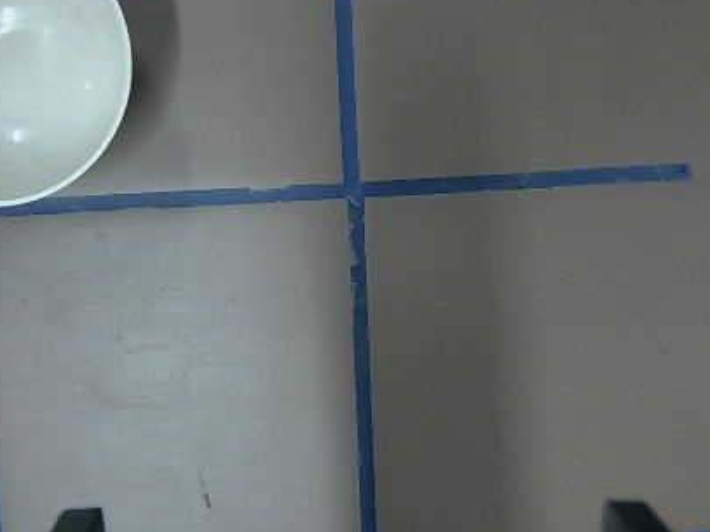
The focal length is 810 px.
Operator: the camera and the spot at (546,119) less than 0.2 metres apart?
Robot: no
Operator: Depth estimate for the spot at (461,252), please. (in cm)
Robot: 51 centimetres
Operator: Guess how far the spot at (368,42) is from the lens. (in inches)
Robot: 19 inches
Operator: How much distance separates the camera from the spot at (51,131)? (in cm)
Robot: 47 centimetres
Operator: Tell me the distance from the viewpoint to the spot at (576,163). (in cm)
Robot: 50 centimetres
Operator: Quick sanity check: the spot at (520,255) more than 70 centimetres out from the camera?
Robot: no
